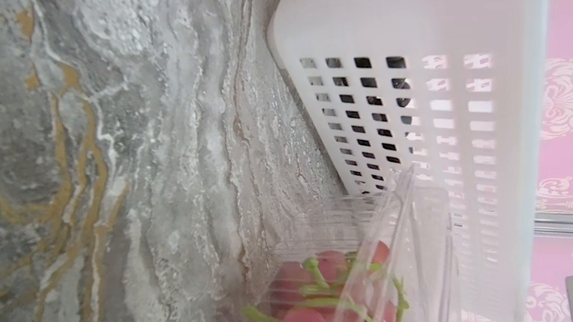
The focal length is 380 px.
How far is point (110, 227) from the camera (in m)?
0.108
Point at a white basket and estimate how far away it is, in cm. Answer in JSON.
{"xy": [408, 29], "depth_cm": 13.4}
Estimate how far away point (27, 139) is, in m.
0.089
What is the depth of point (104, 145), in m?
0.107
